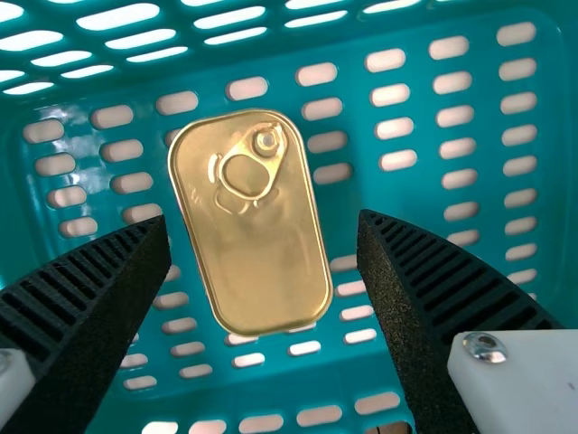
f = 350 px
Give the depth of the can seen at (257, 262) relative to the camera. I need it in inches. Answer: 6.3 inches
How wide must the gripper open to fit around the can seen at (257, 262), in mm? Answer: 57 millimeters
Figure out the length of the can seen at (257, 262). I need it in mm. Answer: 101 millimeters
